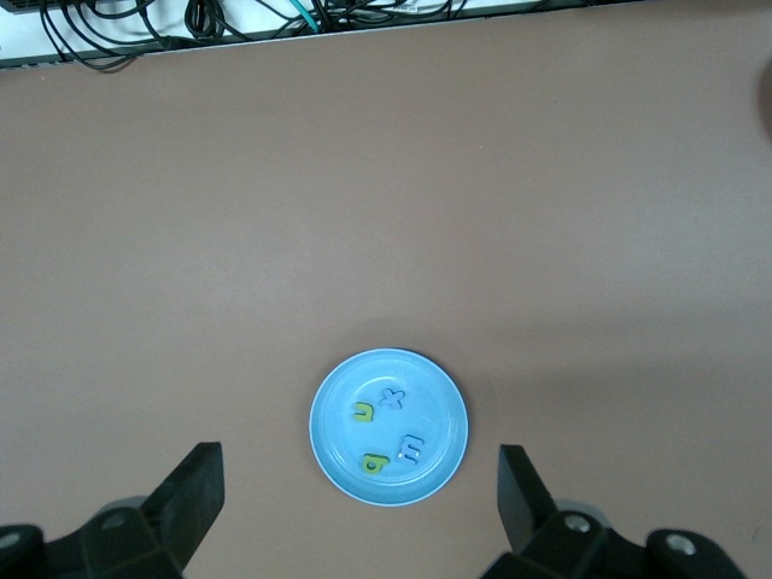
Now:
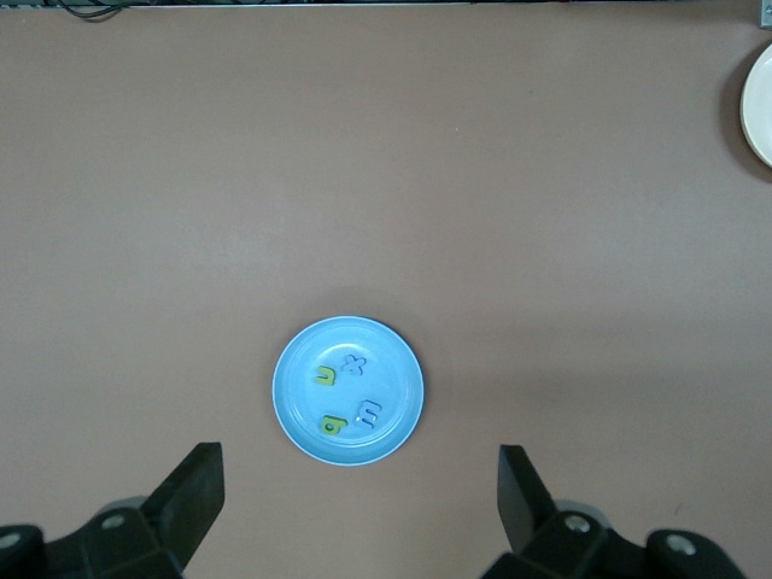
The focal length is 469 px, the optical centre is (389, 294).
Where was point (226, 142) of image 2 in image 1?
[246, 179]
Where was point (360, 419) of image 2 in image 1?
[402, 455]
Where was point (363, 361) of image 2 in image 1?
[402, 394]
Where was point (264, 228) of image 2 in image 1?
[290, 263]
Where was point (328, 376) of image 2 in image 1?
[366, 413]
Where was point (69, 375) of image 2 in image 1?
[102, 427]
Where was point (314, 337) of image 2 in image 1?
[348, 372]
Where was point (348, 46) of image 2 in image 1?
[362, 72]
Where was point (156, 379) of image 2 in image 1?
[189, 425]
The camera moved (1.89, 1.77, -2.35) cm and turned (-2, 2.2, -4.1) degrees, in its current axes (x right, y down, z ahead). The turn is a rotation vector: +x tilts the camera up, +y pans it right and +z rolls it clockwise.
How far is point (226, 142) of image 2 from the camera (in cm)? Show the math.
Match in image 1: (246, 179)
Lens distortion: small
With the camera's turn undone = (246, 179) rotated by (2, -2.2, 4.1) degrees = (234, 149)
Shift in x = 234 - 226 = 8 px, too small to triangulate
Estimated depth ≈ 63.1 cm
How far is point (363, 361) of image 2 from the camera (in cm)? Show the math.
Match in image 1: (402, 394)
Lens distortion: small
With the camera's turn undone = (402, 394) rotated by (2, -2.2, 4.1) degrees = (377, 377)
Shift in y = 377 - 361 = 16 px
Pixels from centre = 377 - 294 = 83 px
Depth = (focal length × move down - pixels from centre × move ahead) / shift = (469 × 1.77 - 83 × (-2.35)) / 16 = (830.13 - (-195.05)) / 16 = 1025.18 / 16 = 64.1 cm
